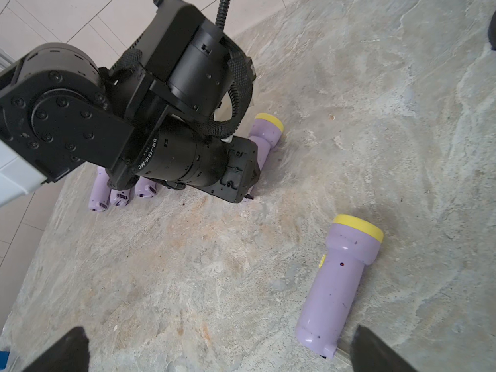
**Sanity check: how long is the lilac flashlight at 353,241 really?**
around 12.1 centimetres

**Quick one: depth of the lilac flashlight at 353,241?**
Roughly 25.2 centimetres.

